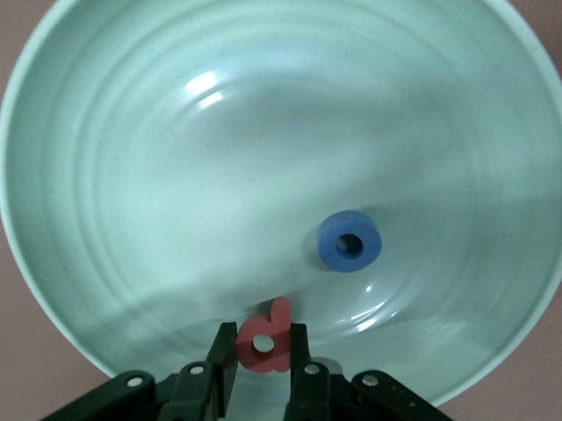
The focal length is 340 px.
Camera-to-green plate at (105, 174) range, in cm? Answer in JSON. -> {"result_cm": 13.3}
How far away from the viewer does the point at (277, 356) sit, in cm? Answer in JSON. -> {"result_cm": 14.6}
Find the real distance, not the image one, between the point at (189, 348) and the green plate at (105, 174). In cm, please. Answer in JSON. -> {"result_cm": 8.9}
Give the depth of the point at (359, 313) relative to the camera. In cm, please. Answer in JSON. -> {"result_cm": 15.4}
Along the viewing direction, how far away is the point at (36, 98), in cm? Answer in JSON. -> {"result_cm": 10.6}
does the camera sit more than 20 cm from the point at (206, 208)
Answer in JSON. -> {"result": false}
